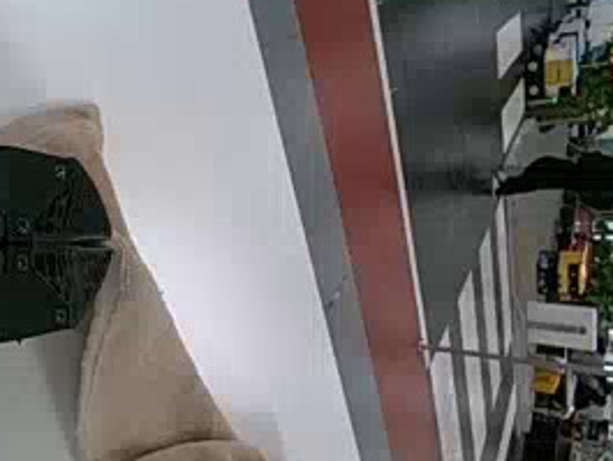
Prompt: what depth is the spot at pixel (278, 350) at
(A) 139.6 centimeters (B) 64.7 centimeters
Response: B

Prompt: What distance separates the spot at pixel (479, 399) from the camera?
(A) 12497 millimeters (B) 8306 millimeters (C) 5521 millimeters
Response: C

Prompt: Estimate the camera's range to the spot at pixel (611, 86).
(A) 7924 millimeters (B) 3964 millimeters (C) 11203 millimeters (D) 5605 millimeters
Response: A

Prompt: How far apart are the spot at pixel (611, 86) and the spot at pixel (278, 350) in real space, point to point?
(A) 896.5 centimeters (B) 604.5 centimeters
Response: A

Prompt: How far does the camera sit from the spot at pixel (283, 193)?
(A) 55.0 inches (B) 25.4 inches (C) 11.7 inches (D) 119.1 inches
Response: B

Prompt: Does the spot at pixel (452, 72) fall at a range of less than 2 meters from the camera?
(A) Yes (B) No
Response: B

